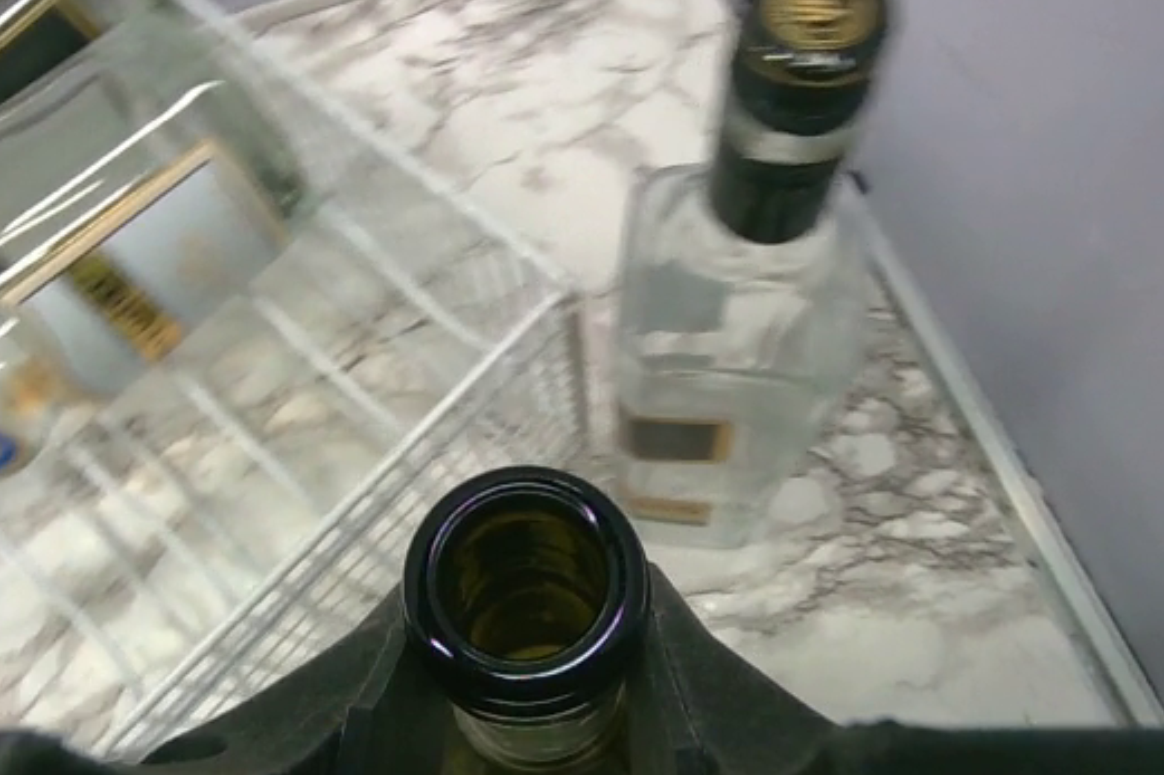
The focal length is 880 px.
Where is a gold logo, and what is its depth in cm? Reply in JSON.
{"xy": [814, 7], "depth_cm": 15.0}
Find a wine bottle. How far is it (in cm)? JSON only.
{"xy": [526, 570], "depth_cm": 14.0}
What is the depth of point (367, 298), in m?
0.45
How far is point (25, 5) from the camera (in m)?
0.29
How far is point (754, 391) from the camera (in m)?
0.23
